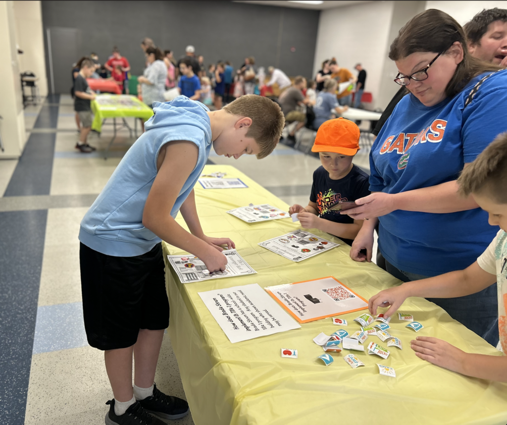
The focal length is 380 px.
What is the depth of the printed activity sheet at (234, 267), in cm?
135.1
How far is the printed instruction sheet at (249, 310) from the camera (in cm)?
109.8
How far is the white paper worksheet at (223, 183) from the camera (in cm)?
237.1
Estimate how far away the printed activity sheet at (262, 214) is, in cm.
192.0
